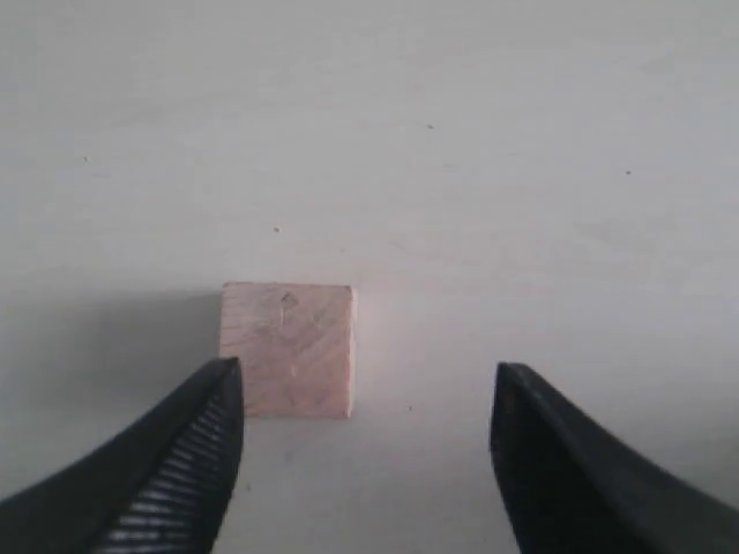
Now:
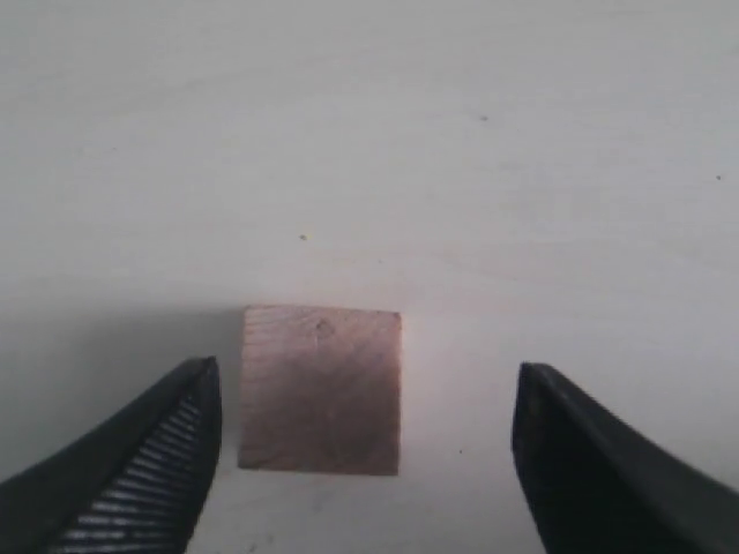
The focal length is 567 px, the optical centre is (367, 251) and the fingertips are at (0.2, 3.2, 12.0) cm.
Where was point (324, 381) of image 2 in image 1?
[288, 343]
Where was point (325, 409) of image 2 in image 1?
[288, 365]
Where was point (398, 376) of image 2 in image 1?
[349, 337]
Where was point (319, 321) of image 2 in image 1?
[284, 295]
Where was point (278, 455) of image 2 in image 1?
[251, 404]
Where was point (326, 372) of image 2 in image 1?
[290, 335]
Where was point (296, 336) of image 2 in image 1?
[265, 307]
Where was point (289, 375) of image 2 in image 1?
[259, 339]
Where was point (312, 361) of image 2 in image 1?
[278, 328]
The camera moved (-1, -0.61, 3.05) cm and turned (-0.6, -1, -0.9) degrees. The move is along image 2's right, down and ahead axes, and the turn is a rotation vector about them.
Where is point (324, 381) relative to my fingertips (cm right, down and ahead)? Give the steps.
In image 1: (288, 343)
Lens distortion: small
Without the rotation = (288, 343) rotated by (0.6, 1, 0.9) degrees = (297, 336)
Parallax in y = 336 − 381 = -45 px
Pixels from centre = 336 − 251 = 85 px
Depth = (focal length × move down − pixels from centre × move ahead) ÷ parallax = (567 × (-0.61) − 85 × 3.05) ÷ (-45) = (-345.87 − 259.25) ÷ (-45) = -605.12 ÷ (-45) = 13.4 cm
Right of the camera = (x − centre x) × depth ÷ focal length = (324 − 367) × 13.4 ÷ 567 = -1.0 cm
Down from the camera = (y − centre y) × depth ÷ focal length = (381 − 251) × 13.4 ÷ 567 = 3.1 cm
Offset = (right, down, depth) − fingertips = (-1.0, 3.1, 13.4) − (0.2, 3.2, 12.0) = (-1.2, -0.1, 1.4) cm
Between the fingers? maybe
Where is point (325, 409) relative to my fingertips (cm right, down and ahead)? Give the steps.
In image 1: (288, 365)
Lens distortion: small
Without the rotation = (288, 365) rotated by (0.6, 1, 0.9) degrees = (296, 357)
Parallax in y = 357 − 409 = -52 px
Pixels from centre = 357 − 251 = 106 px
Depth = (focal length × move down − pixels from centre × move ahead) ÷ parallax = (567 × (-0.61) − 106 × 3.05) ÷ (-52) = (-345.87 − 323.3) ÷ (-52) = -669.17 ÷ (-52) = 12.9 cm
Right of the camera = (x − centre x) × depth ÷ focal length = (325 − 367) × 12.9 ÷ 567 = -1.0 cm
Down from the camera = (y − centre y) × depth ÷ focal length = (409 − 251) × 12.9 ÷ 567 = 3.6 cm
Offset = (right, down, depth) − fingertips = (-1.0, 3.6, 12.9) − (0.2, 3.2, 12.0) = (-1.2, 0.4, 0.9) cm
Between the fingers? maybe
